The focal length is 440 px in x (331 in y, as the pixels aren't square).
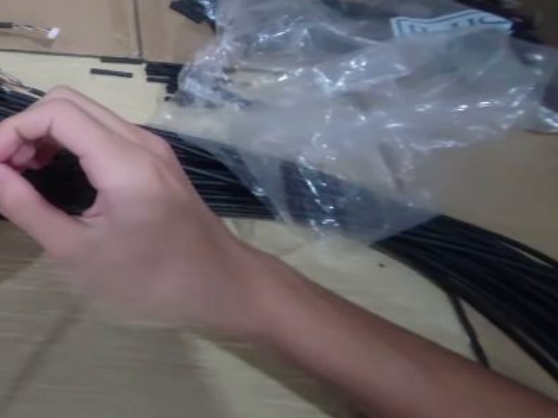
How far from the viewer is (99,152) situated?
177 mm

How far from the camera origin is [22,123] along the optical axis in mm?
176

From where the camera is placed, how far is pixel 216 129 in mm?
373

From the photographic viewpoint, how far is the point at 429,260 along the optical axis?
39.6 cm

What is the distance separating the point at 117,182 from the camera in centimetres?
18.0

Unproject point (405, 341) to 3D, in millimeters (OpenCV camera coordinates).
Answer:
(41, 67, 272)

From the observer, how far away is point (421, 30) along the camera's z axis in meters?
0.36

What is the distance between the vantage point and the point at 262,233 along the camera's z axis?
362mm

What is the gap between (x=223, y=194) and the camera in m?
0.35

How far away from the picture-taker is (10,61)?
1.006ft
